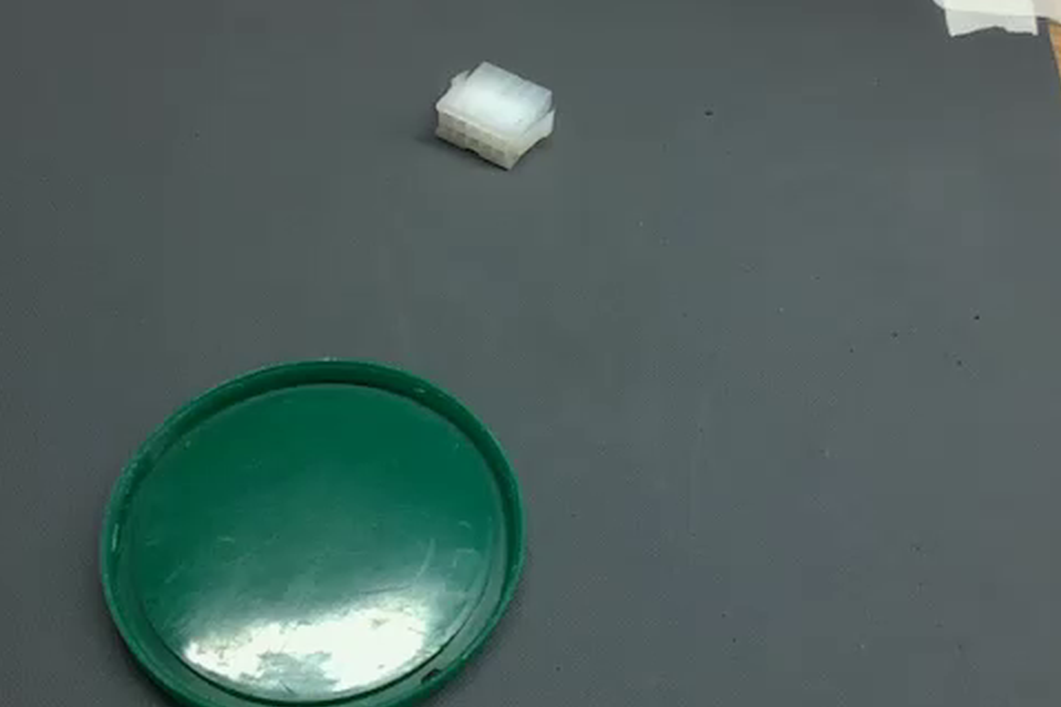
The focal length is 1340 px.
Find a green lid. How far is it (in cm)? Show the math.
Location: (313, 546)
Endpoints: (126, 647), (500, 444)
Size in the image = sqrt((500 - 126)^2 + (647 - 444)^2) = 426 px
Real size: about 8.7 cm
Distance from the camera = focal length * real size / size in the image = 1340 * 8.7 / 426 = 27.4 cm
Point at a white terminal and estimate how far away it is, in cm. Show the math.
Location: (495, 116)
Endpoints: (445, 91), (545, 138)
Size in the image = sqrt((545 - 445)^2 + (138 - 91)^2) = 110 px
Real size: about 3.0 cm
Distance from the camera = focal length * real size / size in the image = 1340 * 3.0 / 110 = 36.5 cm
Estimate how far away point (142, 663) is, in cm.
25.9
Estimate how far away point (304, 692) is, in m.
0.26
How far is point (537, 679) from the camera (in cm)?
27.6
